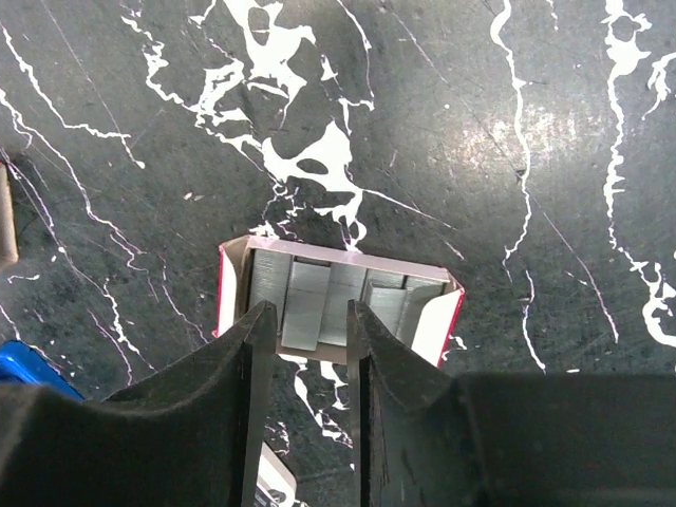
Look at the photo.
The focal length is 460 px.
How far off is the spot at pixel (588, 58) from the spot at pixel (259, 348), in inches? About 4.8 in
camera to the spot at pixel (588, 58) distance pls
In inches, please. About 5.1 in
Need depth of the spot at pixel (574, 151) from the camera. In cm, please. About 14.0 cm
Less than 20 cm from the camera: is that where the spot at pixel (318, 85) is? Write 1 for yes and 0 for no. 1
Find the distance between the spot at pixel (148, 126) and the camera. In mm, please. About 143 mm
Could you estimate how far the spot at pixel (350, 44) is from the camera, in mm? About 130 mm
